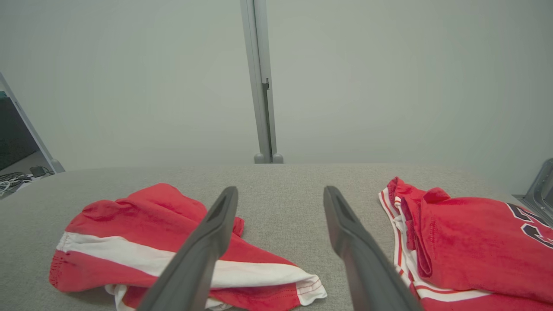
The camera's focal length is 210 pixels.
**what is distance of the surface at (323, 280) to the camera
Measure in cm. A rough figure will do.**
22

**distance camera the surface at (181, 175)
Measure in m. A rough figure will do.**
0.46

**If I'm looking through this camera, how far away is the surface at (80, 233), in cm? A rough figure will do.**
22

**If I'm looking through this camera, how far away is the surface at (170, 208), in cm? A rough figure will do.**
25

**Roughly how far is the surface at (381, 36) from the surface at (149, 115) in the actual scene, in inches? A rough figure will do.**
32

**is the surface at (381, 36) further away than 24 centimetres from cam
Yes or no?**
yes

